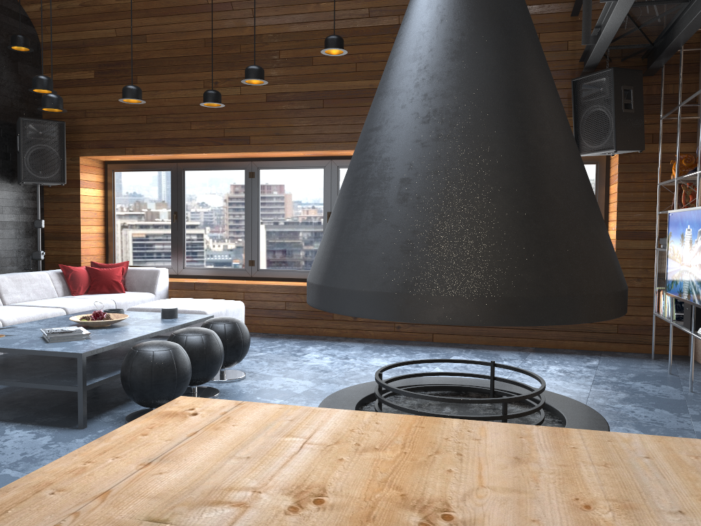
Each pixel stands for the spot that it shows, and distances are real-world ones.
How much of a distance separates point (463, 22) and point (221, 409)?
150 cm

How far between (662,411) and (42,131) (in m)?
6.47

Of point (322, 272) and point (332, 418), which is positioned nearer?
point (332, 418)

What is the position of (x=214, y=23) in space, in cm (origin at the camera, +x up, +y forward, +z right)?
(257, 654, -146)

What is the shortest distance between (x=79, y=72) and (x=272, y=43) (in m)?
2.37

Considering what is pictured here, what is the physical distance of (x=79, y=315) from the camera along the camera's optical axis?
14.5ft

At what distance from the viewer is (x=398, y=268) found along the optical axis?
1.88 m

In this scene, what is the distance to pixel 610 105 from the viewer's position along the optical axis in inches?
200

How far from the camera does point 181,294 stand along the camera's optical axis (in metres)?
6.84

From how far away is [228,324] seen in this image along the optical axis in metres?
4.48

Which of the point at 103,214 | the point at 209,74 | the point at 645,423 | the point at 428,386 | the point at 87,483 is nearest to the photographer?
the point at 87,483

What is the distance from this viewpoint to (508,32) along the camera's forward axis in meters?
2.06

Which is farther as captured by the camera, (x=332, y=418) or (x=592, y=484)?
(x=332, y=418)

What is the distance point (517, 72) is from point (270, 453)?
1.52 metres

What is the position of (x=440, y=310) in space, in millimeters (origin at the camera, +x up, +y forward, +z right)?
(-145, 1803, 267)

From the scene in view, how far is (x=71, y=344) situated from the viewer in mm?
3621

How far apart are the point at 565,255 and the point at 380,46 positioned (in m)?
4.83

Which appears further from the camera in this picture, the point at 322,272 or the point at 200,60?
the point at 200,60

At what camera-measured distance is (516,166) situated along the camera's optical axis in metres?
1.91

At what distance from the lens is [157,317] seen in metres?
4.77

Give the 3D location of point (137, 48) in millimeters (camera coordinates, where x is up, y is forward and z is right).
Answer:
(2398, 6823, -2389)

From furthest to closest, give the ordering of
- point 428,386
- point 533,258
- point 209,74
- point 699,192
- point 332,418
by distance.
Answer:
point 209,74
point 699,192
point 428,386
point 533,258
point 332,418

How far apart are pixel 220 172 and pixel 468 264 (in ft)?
18.9
